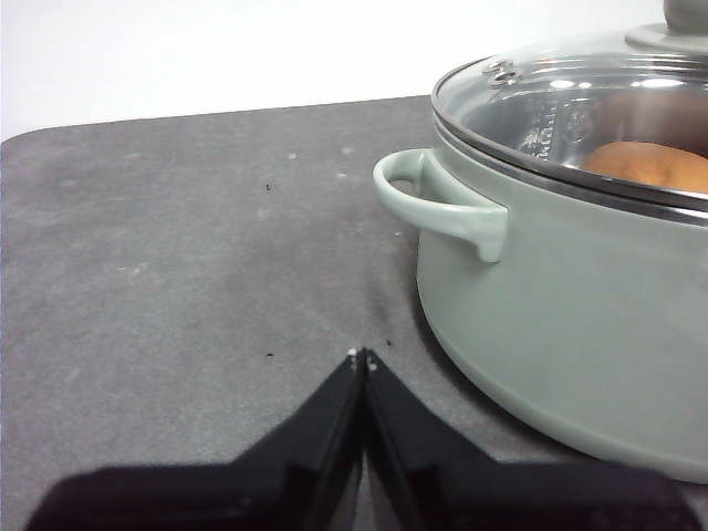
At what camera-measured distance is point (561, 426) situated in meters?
0.216

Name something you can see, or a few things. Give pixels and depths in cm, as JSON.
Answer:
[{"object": "potato", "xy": [654, 167], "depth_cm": 26.9}]

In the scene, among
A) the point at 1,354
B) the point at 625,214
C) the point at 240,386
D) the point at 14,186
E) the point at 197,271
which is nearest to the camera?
the point at 625,214

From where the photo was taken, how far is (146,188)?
1.716 feet

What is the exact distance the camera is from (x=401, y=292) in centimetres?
35.6

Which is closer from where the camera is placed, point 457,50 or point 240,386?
point 240,386

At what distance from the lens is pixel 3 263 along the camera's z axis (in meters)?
0.407

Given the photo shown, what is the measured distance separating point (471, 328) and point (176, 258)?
26.5 cm

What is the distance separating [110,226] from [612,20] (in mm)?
754

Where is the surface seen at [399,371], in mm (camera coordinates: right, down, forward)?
(22, 61, 293)

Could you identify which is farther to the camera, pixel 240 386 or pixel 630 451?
pixel 240 386

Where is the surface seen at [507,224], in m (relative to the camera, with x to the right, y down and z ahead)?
(0.057, -0.017, 0.197)

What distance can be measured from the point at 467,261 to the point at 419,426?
0.467 feet

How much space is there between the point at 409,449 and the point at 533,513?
32 mm

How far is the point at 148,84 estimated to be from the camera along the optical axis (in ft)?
2.301

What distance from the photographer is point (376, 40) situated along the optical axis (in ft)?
2.367

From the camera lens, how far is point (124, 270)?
0.393m

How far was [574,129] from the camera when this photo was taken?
0.323 m
